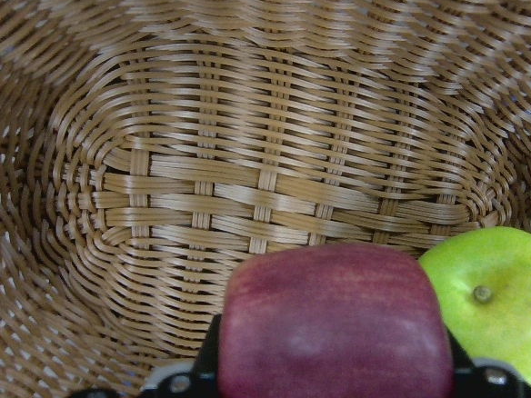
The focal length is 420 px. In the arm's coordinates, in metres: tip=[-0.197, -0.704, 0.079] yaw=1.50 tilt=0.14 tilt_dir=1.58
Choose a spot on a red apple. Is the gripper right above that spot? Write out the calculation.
Red apple: pixel (334, 321)
Where the gripper would land: (323, 332)
Gap right in the picture ≈ -0.002 m
Gap up in the picture ≈ 0.016 m
Picture right, in the arm's axes = (cos(yaw), sin(yaw)) = (cos(1.50), sin(1.50)) = (0.071, 0.997)
Picture up, in the arm's axes = (-sin(yaw), cos(yaw)) = (-0.997, 0.071)
Move = gap right * picture right + gap up * picture up = -0.002 * (0.071, 0.997) + 0.016 * (-0.997, 0.071) = (-0.016, -0.001) m
New position = tip + move = (-0.197, -0.704) + (-0.016, -0.001) = (-0.213, -0.705) m
Length of the move = sqrt((-0.016)^2 + (-0.001)^2) = 0.016 m
Lined up (within 0.02 m)? 0.016 < 0.02, so yes
